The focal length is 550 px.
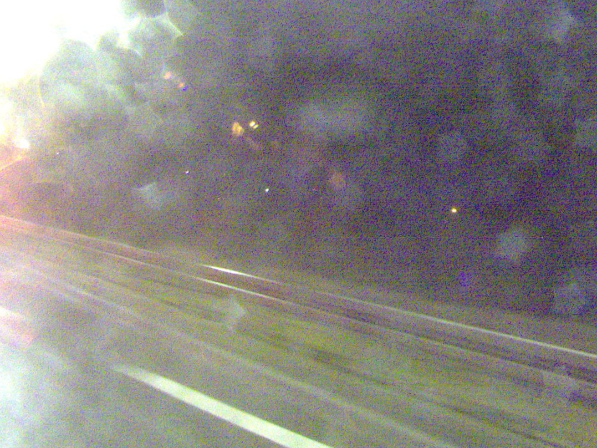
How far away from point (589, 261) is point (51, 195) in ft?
91.1

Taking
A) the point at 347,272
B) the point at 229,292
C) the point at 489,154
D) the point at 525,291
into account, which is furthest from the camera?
the point at 347,272

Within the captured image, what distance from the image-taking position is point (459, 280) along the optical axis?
13.4 meters

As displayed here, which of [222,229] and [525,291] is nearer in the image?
[525,291]

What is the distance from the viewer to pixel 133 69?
37.3ft

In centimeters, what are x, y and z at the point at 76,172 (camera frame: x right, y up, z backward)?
(-1216, 272, -3261)

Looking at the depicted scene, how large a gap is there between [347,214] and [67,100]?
2611 centimetres

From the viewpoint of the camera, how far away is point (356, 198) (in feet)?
70.4

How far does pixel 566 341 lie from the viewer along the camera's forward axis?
31.5 feet

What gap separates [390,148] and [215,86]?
788 cm

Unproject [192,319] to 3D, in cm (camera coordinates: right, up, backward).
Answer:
(-145, -128, -791)

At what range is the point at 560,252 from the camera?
15.3m

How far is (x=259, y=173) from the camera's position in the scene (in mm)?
21401

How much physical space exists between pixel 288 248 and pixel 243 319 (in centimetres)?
1348

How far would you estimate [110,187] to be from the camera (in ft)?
91.2

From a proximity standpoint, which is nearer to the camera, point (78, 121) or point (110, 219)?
point (110, 219)

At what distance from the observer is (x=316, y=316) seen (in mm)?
5863

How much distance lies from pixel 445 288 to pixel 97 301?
844 centimetres

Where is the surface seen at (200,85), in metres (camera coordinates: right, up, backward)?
(-1.86, 2.60, -11.12)

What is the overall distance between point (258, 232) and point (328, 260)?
12.7 feet

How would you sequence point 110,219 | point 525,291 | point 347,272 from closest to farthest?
point 525,291 → point 347,272 → point 110,219

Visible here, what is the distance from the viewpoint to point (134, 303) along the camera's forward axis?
873 centimetres

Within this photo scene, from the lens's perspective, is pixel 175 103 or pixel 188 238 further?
pixel 188 238
